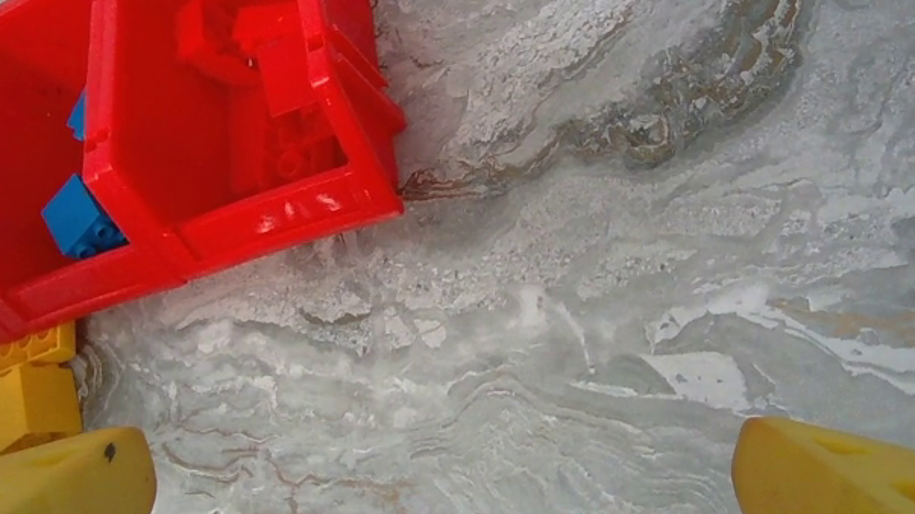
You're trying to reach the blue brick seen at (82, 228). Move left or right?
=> Left.
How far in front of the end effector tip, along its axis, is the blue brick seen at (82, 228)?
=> 22.4 centimeters.
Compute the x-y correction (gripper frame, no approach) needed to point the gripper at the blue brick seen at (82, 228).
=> 19.5 centimeters left and 6.6 centimeters down.
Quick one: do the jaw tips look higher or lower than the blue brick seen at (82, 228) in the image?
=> Lower.
